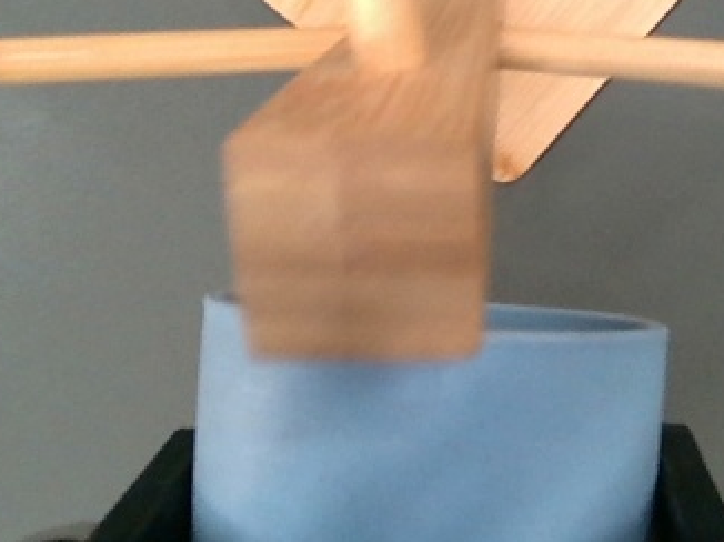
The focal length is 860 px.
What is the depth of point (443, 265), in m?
0.09
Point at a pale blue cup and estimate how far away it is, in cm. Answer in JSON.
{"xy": [416, 527], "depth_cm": 10.9}
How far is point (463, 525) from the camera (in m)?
0.11
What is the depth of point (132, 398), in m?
0.49
